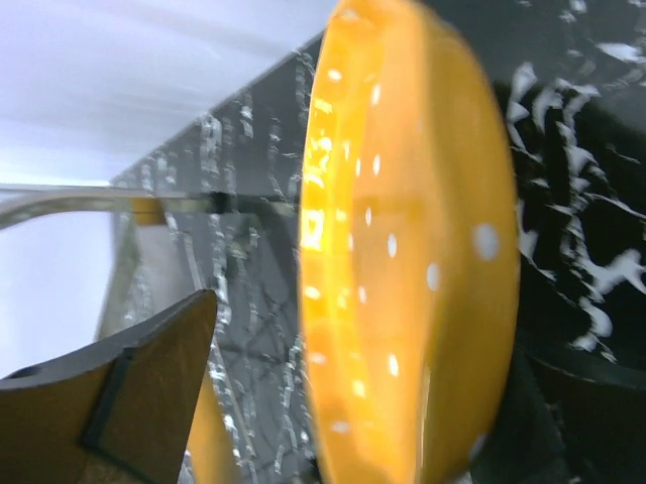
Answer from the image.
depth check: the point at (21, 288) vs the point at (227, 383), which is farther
the point at (21, 288)

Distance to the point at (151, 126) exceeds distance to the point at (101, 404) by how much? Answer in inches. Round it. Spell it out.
fifteen inches

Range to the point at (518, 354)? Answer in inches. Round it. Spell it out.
three inches

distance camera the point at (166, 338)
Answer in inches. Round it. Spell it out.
four inches

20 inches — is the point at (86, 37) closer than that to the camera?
yes

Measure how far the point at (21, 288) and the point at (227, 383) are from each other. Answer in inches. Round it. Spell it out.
twenty-five inches

